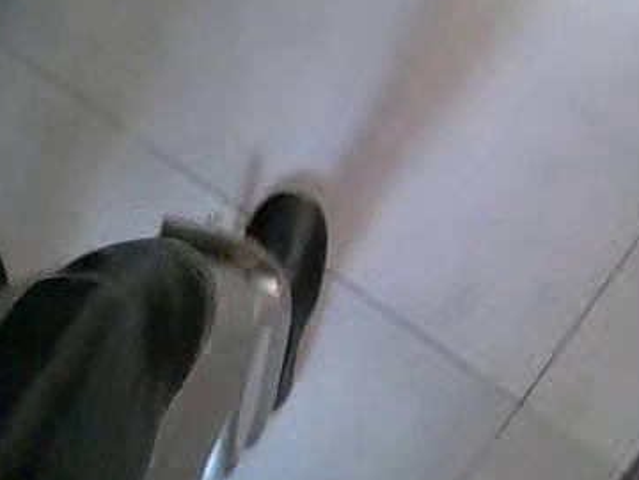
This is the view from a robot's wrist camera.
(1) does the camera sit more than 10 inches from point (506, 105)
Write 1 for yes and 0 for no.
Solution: 1
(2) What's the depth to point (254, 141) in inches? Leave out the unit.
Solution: 24.7
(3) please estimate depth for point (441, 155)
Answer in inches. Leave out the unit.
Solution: 24.0
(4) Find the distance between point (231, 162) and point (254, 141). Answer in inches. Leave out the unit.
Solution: 1.1
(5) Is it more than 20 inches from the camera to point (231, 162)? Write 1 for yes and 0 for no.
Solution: 1
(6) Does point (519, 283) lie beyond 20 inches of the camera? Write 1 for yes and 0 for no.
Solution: 1
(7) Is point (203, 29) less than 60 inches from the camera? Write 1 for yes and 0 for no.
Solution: 1
